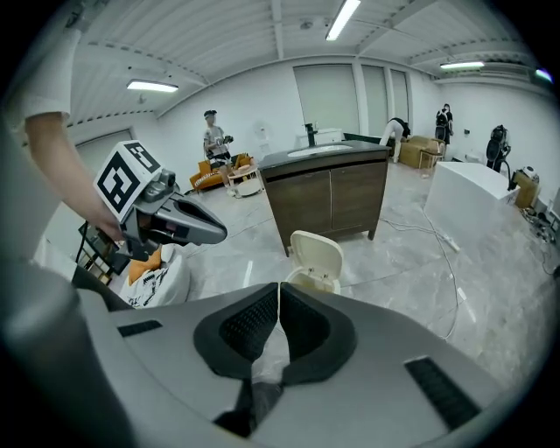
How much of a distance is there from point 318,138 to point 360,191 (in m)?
2.514

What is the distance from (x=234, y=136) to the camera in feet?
10.000

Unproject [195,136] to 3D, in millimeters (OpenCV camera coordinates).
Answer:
(-2432, -2335, 3001)

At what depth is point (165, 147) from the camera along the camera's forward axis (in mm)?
3061

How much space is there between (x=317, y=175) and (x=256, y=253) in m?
0.877

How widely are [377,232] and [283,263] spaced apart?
90.8cm

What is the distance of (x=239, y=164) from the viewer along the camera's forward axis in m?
3.009

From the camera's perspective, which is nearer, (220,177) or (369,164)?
(369,164)

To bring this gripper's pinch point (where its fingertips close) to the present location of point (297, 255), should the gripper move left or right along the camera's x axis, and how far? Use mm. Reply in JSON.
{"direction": "right", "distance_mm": 70}

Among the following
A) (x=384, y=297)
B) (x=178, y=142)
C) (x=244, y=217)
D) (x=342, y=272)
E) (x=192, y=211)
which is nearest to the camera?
(x=192, y=211)

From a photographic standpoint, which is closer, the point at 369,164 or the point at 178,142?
the point at 369,164

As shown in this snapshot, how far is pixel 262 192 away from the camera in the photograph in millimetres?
2352

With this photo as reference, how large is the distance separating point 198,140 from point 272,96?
232.4 centimetres

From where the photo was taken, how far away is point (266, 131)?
9.743 feet

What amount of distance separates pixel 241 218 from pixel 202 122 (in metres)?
3.212

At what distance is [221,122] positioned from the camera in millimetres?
2841

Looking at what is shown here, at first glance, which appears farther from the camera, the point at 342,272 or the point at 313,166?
the point at 342,272

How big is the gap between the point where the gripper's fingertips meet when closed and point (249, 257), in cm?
116.1

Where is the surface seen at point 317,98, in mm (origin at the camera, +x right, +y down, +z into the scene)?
(869, -2972, 2521)

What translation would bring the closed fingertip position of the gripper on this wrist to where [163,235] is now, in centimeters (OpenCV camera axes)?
(-15.8, -3.0, 4.1)

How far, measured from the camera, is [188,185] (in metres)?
3.779

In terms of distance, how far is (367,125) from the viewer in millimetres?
2672

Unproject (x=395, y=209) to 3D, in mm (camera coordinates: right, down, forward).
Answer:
(1285, -113, 1235)

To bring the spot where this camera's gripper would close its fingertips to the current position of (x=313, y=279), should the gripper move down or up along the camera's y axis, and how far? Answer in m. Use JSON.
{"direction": "down", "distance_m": 0.193}

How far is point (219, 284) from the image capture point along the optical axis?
0.997m

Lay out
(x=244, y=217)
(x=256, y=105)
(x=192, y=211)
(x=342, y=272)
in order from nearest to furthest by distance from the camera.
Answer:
(x=192, y=211) < (x=342, y=272) < (x=244, y=217) < (x=256, y=105)

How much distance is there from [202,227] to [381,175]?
3.089 ft
